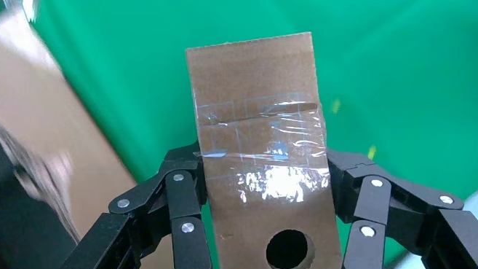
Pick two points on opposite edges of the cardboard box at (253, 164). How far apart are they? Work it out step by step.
Real size: about 5.0 cm
Edges: (205, 172), (324, 154)
Size in pixels = sqrt((324 - 205)^2 + (172 - 154)^2) = 120 px
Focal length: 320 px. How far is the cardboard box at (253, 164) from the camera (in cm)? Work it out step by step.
Depth = focal length * real size / size in pixels = 320 * 5.0 / 120 = 13.3 cm
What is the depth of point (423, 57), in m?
0.461
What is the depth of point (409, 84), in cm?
46.1
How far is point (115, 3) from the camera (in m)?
0.415
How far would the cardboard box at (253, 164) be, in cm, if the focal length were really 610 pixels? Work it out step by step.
Depth = focal length * real size / size in pixels = 610 * 5.0 / 120 = 25.4 cm
